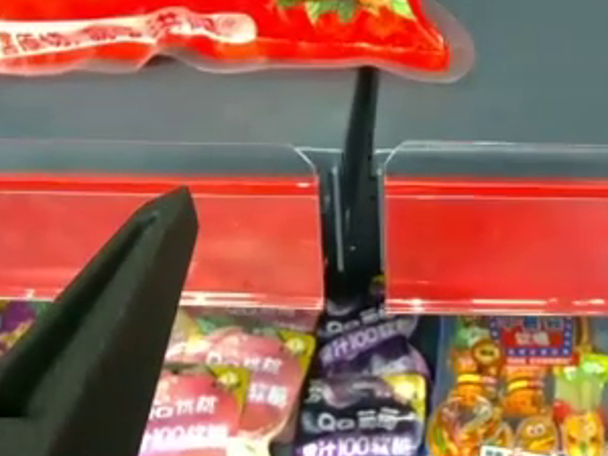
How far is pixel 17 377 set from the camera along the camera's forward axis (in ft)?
0.28

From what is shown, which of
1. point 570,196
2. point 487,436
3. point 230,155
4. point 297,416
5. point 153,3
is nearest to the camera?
point 570,196

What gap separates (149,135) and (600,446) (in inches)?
16.67

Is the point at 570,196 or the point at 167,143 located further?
the point at 167,143

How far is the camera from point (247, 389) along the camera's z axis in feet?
1.86

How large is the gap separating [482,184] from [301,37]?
81 mm

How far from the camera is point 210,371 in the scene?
1.913 ft

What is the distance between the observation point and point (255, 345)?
600 millimetres

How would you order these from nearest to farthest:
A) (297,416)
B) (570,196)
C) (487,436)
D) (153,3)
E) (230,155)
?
(570,196), (230,155), (153,3), (487,436), (297,416)

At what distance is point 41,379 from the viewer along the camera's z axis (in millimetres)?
88

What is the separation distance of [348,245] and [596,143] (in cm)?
7.6

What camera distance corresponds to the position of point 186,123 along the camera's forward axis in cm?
20.6

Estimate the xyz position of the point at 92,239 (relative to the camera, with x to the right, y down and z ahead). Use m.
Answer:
(-0.060, 0.004, 0.205)

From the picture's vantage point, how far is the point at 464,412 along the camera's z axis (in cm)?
50.6

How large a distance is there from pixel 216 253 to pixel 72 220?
42 mm

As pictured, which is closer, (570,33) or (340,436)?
(570,33)

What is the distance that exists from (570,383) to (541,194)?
0.39 m

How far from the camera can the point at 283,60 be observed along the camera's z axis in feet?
0.72

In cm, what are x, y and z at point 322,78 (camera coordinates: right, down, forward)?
(0.6, -4.7, 21.3)

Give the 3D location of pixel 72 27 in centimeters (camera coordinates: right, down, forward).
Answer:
(-7.4, -6.5, 23.3)

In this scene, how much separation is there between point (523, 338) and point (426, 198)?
0.40 metres

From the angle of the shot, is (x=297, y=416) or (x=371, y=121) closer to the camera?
(x=371, y=121)

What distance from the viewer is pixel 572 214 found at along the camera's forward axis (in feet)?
0.56
